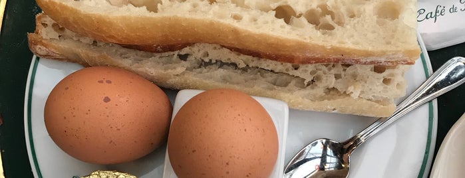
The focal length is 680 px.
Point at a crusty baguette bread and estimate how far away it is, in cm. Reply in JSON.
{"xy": [235, 72], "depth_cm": 33.9}
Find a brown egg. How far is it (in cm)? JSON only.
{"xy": [106, 115], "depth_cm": 29.7}
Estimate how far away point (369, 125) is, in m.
0.335
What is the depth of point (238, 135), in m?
0.284
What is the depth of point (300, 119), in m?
0.343
